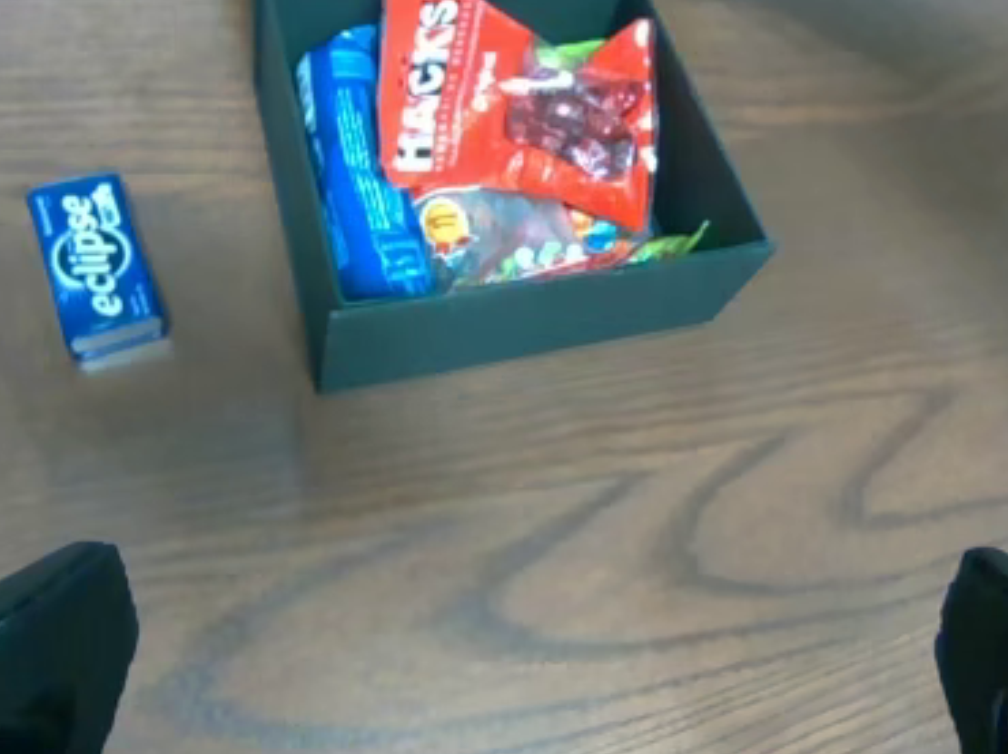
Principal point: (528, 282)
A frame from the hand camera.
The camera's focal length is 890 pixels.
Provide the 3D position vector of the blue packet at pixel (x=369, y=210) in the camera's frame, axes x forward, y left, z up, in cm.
(39.4, 7.1, 3.1)
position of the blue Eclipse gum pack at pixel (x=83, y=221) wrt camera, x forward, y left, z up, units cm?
(38.1, 19.3, 2.6)
